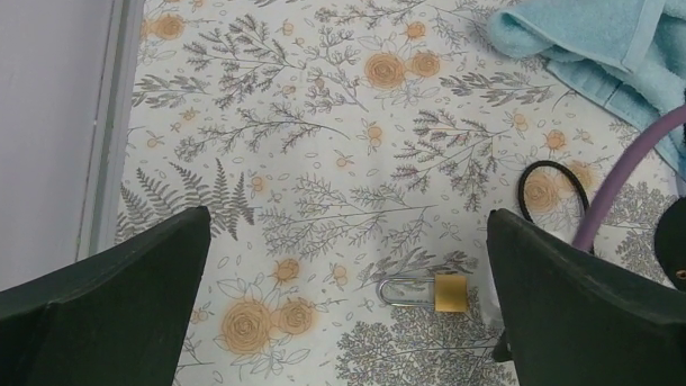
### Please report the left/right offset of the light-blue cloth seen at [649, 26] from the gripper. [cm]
Should be 27.0 centimetres to the right.

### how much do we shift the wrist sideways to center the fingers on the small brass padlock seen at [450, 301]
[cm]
8.0 centimetres to the right or so.

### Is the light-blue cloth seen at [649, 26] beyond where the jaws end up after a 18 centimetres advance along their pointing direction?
Yes

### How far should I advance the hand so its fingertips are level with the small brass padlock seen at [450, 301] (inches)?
Approximately 3.2 inches.

